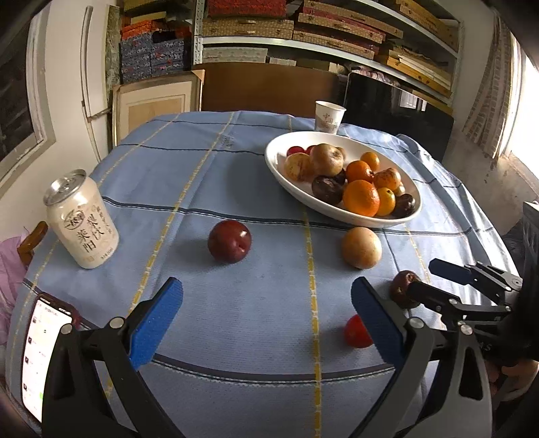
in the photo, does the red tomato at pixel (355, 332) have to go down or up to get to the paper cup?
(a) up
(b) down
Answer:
a
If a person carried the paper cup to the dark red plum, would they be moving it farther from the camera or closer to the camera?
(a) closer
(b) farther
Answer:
a
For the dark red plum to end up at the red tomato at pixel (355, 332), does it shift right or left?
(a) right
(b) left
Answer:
a
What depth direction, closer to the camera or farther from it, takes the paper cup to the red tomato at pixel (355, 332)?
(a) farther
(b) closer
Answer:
b
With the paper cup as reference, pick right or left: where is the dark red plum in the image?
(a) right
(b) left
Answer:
b
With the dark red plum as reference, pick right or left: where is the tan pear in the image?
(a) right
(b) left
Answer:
a
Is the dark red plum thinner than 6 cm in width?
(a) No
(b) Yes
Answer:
b
